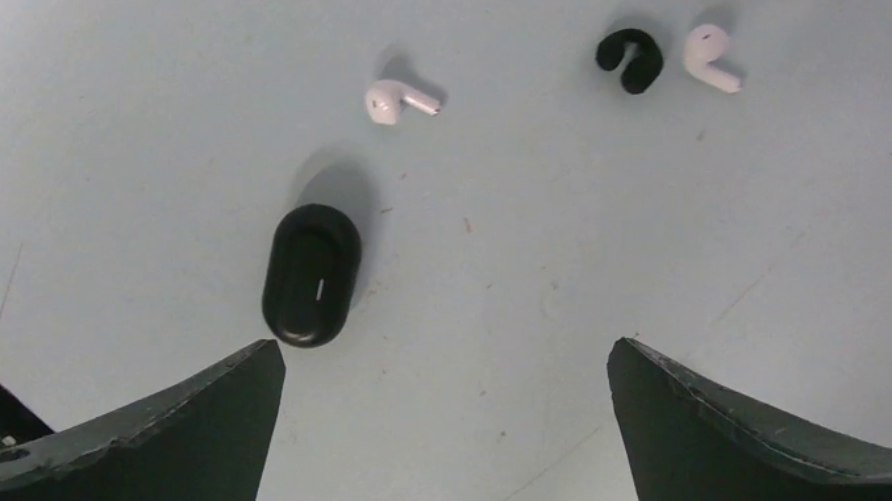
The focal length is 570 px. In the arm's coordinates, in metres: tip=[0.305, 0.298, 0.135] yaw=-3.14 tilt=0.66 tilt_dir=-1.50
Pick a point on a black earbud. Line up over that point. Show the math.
Black earbud: pixel (645, 65)
Going straight down, the gripper lands at: (459, 264)
Error right in the picture ≈ 0.075 m
Error up in the picture ≈ 0.085 m
Picture right, in the arm's axes = (cos(yaw), sin(yaw)) = (cos(-3.14), sin(-3.14)) = (-1.000, -0.002)
Picture up, in the arm's axes = (-sin(yaw), cos(yaw)) = (0.002, -1.000)
Move = error right × picture right + error up × picture up = 0.075 × (-1.000, -0.002) + 0.085 × (0.002, -1.000) = (-0.075, -0.085) m
Target = tip + move = (0.305, 0.298) + (-0.075, -0.085) = (0.230, 0.213) m
Length of the move = √((-0.075)² + (-0.085)²) = 0.113 m
Lined up to begin with (within 0.02 m)? 0.113 ≥ 0.02, so no
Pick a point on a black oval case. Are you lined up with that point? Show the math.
Black oval case: pixel (316, 243)
Going straight down, the gripper lands at: (459, 264)
Error right in the picture ≈ -0.061 m
Error up in the picture ≈ 0.012 m
Picture right, in the arm's axes = (cos(yaw), sin(yaw)) = (cos(-3.14), sin(-3.14)) = (-1.000, -0.002)
Picture up, in the arm's axes = (-sin(yaw), cos(yaw)) = (0.002, -1.000)
Move = error right × picture right + error up × picture up = -0.061 × (-1.000, -0.002) + 0.012 × (0.002, -1.000) = (0.061, -0.012) m
Target = tip + move = (0.305, 0.298) + (0.061, -0.012) = (0.366, 0.286) m
Length of the move = √(0.061² + (-0.012)²) = 0.062 m
Lined up (within 0.02 m)? 0.062 ≥ 0.02, so no
